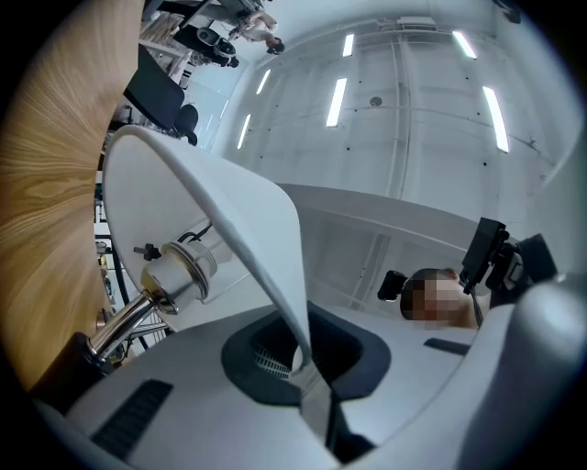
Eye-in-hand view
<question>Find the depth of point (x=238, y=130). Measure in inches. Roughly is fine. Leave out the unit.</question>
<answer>164</answer>
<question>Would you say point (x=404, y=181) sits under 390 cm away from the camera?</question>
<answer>yes</answer>
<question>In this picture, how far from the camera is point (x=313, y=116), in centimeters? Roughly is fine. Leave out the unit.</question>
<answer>298</answer>
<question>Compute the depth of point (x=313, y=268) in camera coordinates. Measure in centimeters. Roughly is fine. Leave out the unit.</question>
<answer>288</answer>
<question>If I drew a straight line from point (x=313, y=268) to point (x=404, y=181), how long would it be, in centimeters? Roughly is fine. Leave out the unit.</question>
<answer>234</answer>
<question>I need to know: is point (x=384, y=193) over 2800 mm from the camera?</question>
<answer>no</answer>
